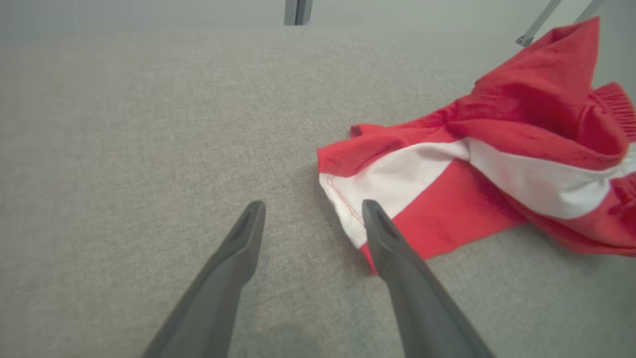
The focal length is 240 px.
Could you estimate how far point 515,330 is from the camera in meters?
0.144

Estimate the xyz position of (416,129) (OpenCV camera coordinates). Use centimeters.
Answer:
(7.1, -4.4, 17.7)

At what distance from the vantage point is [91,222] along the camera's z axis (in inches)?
4.66

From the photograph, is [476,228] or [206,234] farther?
[476,228]

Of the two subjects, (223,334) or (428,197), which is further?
(428,197)

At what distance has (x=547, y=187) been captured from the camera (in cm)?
13.7

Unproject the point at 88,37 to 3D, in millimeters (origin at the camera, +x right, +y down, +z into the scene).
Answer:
(-210, -140, 209)

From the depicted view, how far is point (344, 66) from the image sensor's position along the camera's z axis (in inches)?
10.12

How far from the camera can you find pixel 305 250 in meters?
0.137

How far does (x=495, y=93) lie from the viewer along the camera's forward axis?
6.43 inches

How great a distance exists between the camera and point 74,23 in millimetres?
393

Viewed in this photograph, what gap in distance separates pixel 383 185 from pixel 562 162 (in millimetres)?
97

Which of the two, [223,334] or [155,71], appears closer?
[223,334]

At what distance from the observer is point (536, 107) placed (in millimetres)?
152

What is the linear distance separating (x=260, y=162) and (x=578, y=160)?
0.594ft

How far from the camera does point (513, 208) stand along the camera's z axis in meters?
0.168

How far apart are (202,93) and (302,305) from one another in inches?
6.66

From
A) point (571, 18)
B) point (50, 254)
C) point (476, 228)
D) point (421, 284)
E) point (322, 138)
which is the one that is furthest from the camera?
point (571, 18)

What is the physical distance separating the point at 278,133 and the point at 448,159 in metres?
0.123

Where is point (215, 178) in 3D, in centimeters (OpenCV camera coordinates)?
(-6.2, -0.7, 14.7)

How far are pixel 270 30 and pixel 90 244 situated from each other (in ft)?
0.902

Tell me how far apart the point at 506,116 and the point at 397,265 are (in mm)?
153

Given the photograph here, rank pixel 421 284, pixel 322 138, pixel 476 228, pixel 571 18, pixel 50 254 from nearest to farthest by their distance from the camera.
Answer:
1. pixel 421 284
2. pixel 50 254
3. pixel 476 228
4. pixel 322 138
5. pixel 571 18
